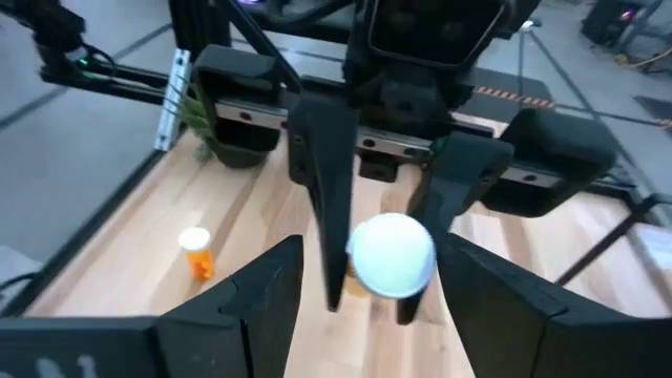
The white cap at (x=391, y=243) — how wide is it in reality in centimetres? Return JSON.
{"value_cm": 2.6}
Report the depth value at the small orange bottle at (x=194, y=236). Measure in centimetres. Return JSON.
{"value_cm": 32.8}
From this vantage point, how far off is the white cap at (x=391, y=243) in centimetres? Return JSON.
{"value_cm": 10.6}
Please determine how far apart the small orange bottle at (x=194, y=236) and the white cap at (x=391, y=243) are. Measure in centimetres. Return JSON.
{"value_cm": 27.3}
